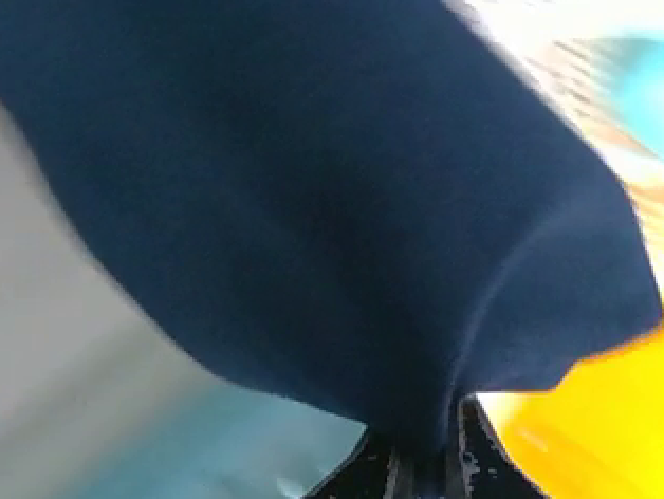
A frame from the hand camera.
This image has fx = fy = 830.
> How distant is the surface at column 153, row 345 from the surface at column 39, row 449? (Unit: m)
About 0.069 m.
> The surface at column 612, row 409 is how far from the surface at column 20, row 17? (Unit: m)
About 0.368 m.
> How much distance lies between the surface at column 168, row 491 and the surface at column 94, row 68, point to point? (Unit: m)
About 0.326 m.
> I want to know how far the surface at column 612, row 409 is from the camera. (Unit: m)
About 0.452 m.
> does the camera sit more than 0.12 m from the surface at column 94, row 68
Yep.
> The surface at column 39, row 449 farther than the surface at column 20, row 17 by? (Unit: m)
About 0.202 m.
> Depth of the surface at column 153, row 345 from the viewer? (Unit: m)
About 0.424 m.
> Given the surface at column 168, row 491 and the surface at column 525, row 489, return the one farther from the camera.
The surface at column 168, row 491.
